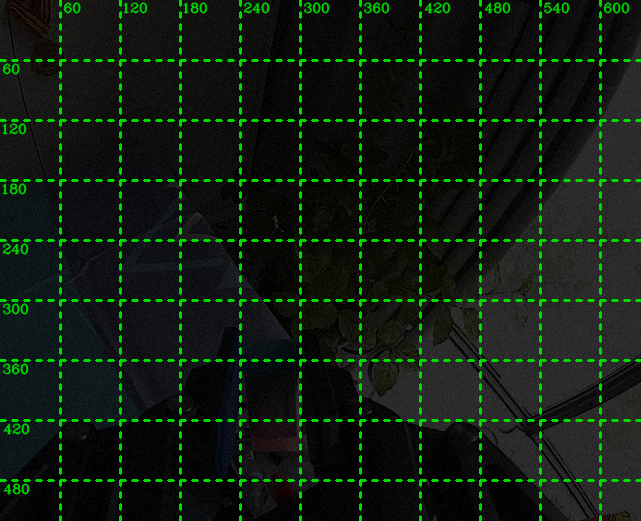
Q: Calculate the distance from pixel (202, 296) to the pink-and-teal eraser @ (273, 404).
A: approx. 21.4 cm
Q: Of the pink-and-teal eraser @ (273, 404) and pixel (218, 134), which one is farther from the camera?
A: pixel (218, 134)
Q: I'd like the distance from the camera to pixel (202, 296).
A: approx. 30.8 cm
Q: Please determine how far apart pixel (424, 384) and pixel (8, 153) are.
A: approx. 112.2 cm
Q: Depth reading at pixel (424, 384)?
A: approx. 89.8 cm
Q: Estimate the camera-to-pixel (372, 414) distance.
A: approx. 7.7 cm
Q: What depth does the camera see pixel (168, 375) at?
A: approx. 25.5 cm
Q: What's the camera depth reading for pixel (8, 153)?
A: approx. 39.7 cm
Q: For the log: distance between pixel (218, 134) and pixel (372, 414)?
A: approx. 81.1 cm
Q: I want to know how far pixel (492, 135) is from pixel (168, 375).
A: approx. 57.4 cm
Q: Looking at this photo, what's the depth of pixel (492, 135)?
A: approx. 50.2 cm
